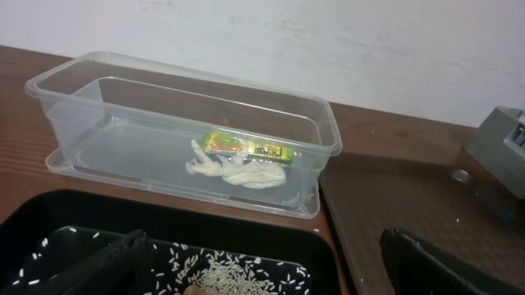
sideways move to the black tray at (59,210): left: 183 mm
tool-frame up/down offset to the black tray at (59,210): down: 81 mm
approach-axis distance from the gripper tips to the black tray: 115 mm
